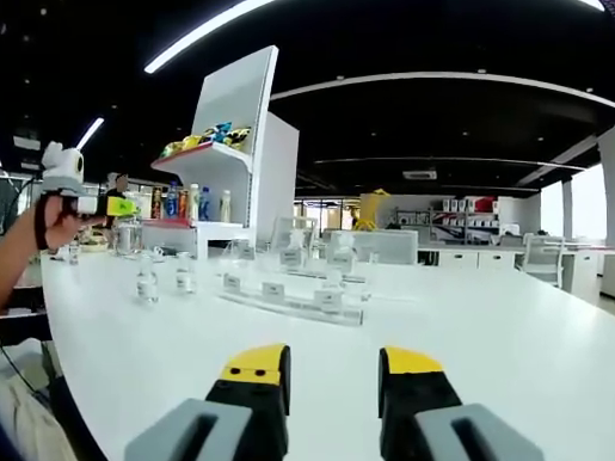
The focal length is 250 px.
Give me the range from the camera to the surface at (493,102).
About 241.3 centimetres
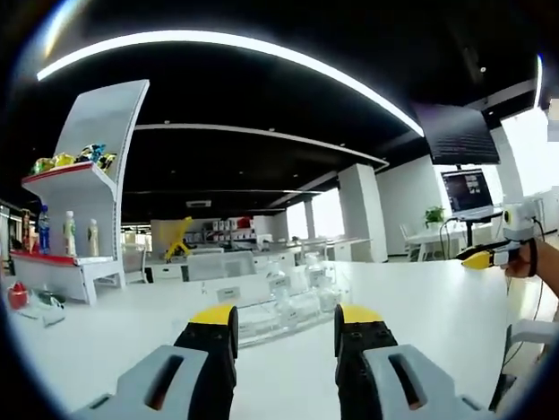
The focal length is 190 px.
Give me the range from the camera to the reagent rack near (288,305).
About 36.4 centimetres
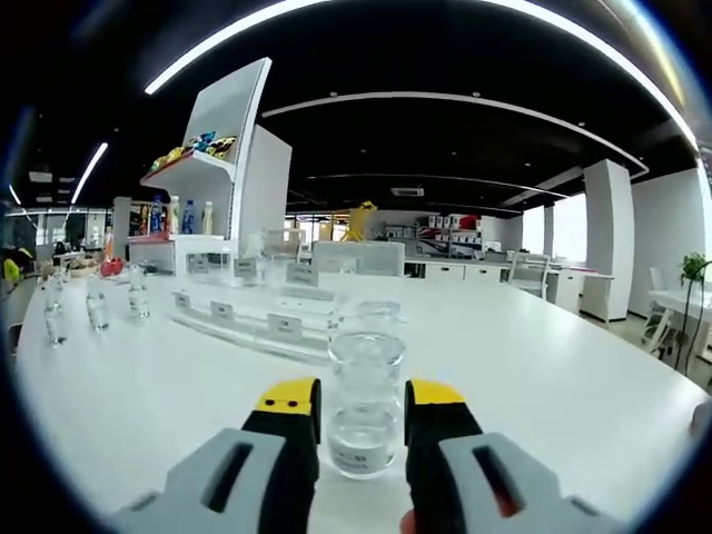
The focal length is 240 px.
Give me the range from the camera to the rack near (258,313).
About 29.2 centimetres
